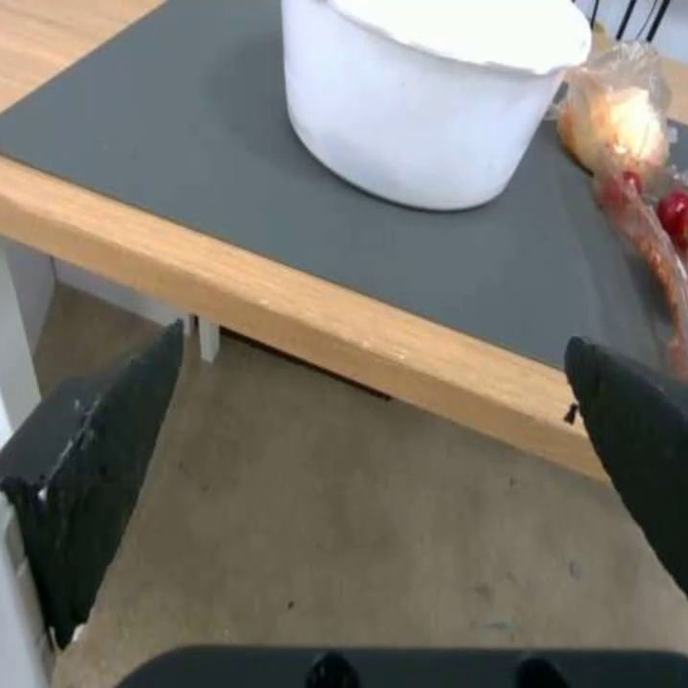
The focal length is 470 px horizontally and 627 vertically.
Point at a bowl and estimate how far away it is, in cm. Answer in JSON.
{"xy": [427, 96], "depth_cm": 26.4}
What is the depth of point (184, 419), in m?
1.140
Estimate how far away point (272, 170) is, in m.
0.320
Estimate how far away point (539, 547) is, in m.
1.078
